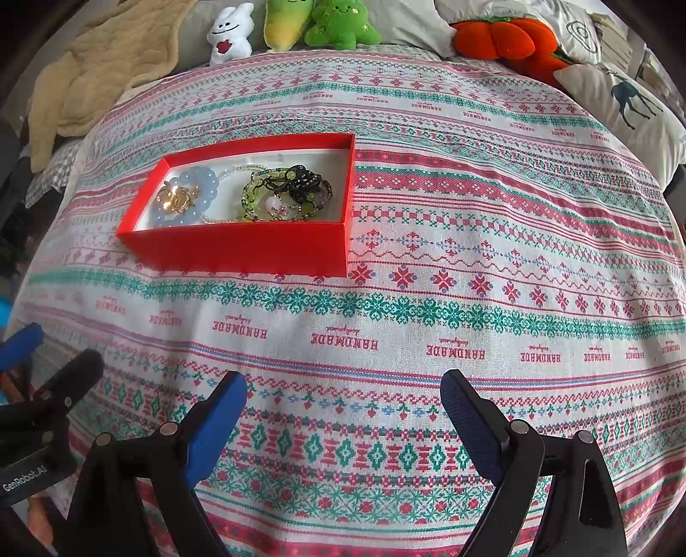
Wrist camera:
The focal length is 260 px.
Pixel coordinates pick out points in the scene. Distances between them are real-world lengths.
How far would I have to move to get from the point at [412, 133] to the point at [175, 365] in a straight line? No need to be exact. Don't use digits.
Answer:
thirty-two centimetres
which one closer to camera, the point at [442, 180] or the point at [383, 389]?
Answer:
the point at [383, 389]
Tell me how far into the scene the point at [291, 438] sits, measured from the camera. No need to be exact. Don't use digits.
Answer:
fourteen centimetres
Which lies at the greater depth: the point at [466, 124] or the point at [175, 365]?
Answer:
the point at [466, 124]
Taking depth into account, what's the distance between the point at [291, 438] and the point at [442, 180]? No need to be exact. Don't use digits.
Answer:
twenty-three centimetres
I'd like the distance from the camera to the point at [430, 188]. No need to be exact. Don't use digits.
Answer:
twenty-one centimetres
What is the depth value of the point at [412, 133]? No need to be exact. Don't use digits.
Answer:
twenty-five centimetres
What is the distance between the point at [466, 124] and the point at [430, 188], measured point to point? No need to be exact. Don't use digits.
Answer:
sixteen centimetres
